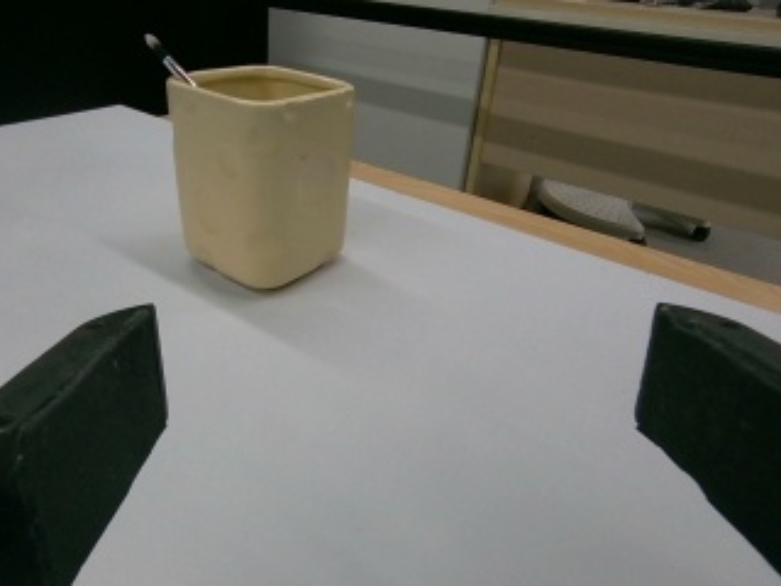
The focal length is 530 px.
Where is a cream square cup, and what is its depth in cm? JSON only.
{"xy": [264, 115], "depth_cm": 24.9}
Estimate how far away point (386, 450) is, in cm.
21.5
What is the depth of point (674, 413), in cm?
7.9
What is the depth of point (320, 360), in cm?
26.1
